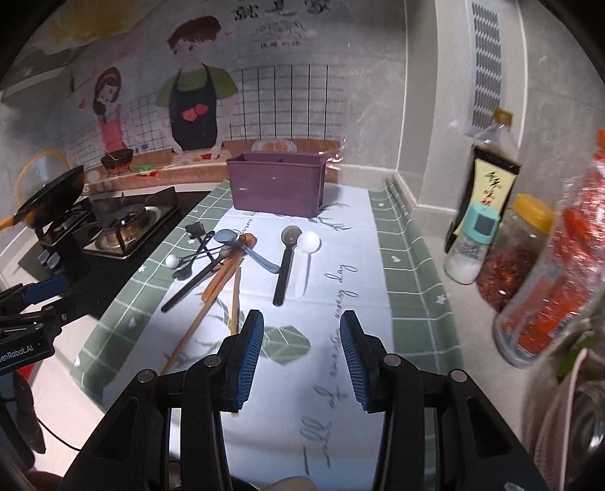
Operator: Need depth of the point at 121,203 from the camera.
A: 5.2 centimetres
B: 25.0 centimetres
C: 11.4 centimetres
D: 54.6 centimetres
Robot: D: 54.6 centimetres
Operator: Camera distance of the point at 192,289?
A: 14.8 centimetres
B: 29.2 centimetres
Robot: B: 29.2 centimetres
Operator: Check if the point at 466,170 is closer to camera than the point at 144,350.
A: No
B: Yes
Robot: A: No
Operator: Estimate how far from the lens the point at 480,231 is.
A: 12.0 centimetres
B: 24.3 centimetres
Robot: B: 24.3 centimetres
